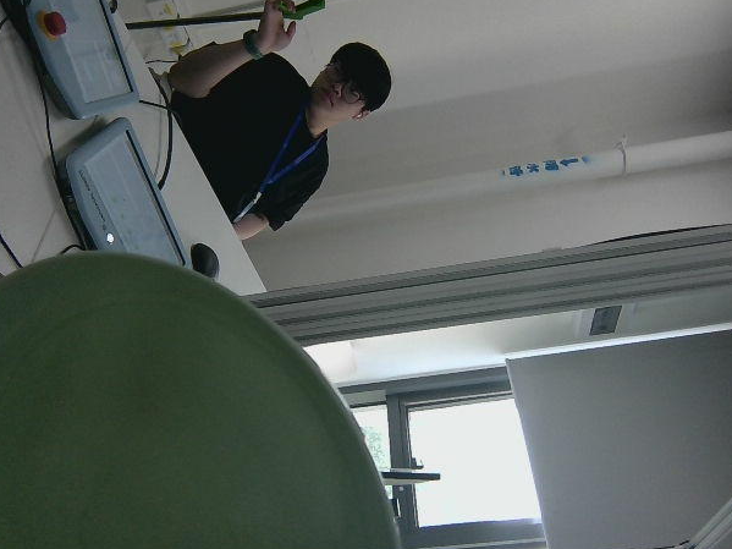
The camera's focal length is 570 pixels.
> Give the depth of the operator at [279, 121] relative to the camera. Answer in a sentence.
From the lens, the operator at [279, 121] is about 1.66 m away.
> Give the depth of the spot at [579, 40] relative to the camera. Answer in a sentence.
From the lens, the spot at [579, 40] is about 2.52 m away.
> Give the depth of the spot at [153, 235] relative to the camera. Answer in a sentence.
From the lens, the spot at [153, 235] is about 0.98 m away.
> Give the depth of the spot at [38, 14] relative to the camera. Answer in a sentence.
From the lens, the spot at [38, 14] is about 0.75 m away.
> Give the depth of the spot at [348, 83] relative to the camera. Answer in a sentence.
From the lens, the spot at [348, 83] is about 1.60 m away.
